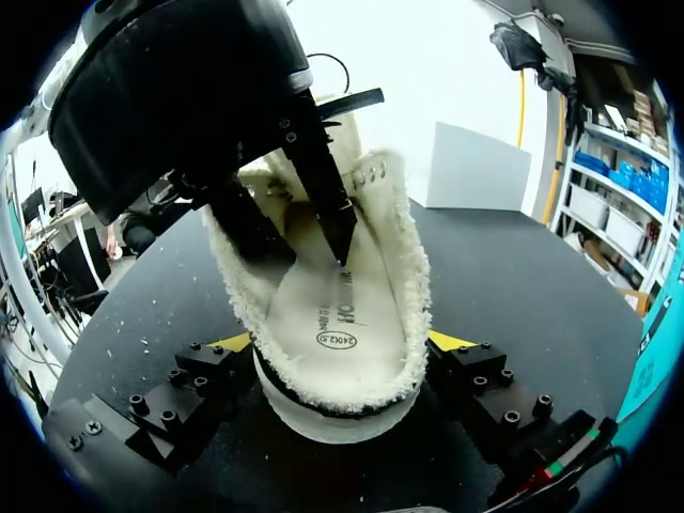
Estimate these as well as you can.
Along the camera's viewing axis, the surface at column 523, row 264 is 8.0 inches out.
The depth of the surface at column 169, row 267 is 7.0 inches.
Of the surface at column 374, row 425 and the surface at column 391, row 73, the one in front from the camera's view is the surface at column 374, row 425.
The camera's distance to the surface at column 257, row 429 comes out to 3.0 inches.
Of the surface at column 338, row 267 and the surface at column 261, row 412, the more distant from the viewpoint is the surface at column 338, row 267.
From the surface at column 261, row 412 to the surface at column 257, row 429 it is 0.4 inches.
